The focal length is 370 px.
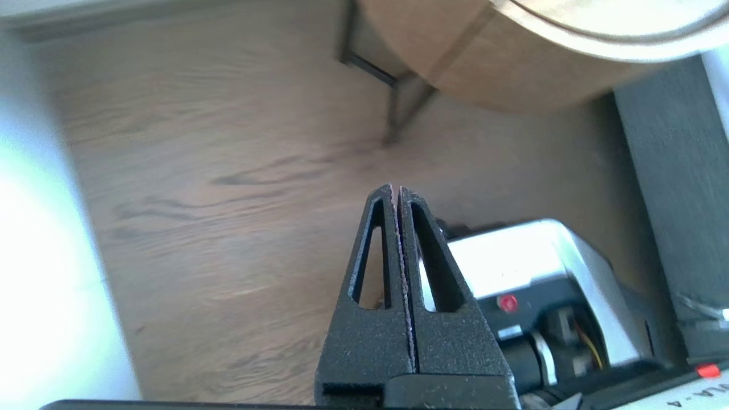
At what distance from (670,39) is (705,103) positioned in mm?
427

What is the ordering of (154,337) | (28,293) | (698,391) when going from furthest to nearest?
(154,337), (28,293), (698,391)

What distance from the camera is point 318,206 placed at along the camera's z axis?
0.86m

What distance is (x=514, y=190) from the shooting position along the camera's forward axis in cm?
92.6

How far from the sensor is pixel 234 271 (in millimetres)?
830

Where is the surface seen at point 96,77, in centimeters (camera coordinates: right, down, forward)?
(-60.6, -30.0, 82.6)

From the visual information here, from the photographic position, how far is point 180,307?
81.3 cm

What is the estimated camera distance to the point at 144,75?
2.755 feet

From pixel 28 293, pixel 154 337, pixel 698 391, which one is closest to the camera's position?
pixel 698 391

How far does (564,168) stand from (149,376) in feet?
3.60

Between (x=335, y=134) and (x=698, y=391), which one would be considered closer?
(x=698, y=391)

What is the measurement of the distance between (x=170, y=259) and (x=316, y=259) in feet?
1.07

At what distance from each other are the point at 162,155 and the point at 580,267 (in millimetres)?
882

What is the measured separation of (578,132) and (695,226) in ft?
1.16

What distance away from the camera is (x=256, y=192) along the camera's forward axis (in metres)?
0.85

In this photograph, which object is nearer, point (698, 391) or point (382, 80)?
point (698, 391)

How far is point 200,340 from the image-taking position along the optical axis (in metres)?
0.81

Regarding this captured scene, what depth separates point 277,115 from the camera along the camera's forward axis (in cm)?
87.0

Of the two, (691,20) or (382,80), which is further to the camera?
(382,80)

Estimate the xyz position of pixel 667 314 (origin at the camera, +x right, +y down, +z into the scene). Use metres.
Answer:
(0.749, 0.259, 0.904)

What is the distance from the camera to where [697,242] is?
71.2cm

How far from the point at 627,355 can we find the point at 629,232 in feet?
1.46

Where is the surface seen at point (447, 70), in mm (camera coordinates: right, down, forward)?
(84, -143, 378)
